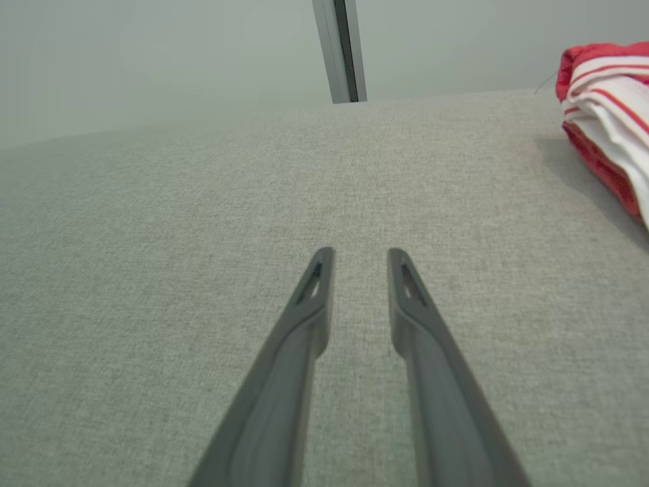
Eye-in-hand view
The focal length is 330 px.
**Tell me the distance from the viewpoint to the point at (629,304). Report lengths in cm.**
Somewhere near 12.8 centimetres.

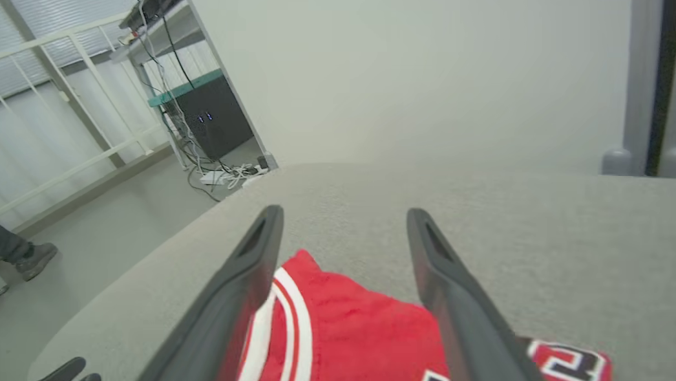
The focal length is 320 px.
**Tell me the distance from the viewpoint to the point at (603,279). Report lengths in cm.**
Somewhere near 20.5 centimetres.

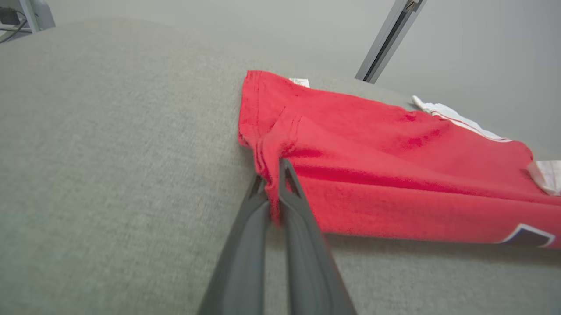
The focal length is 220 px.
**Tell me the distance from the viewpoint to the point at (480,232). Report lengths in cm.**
Somewhere near 14.6 centimetres.

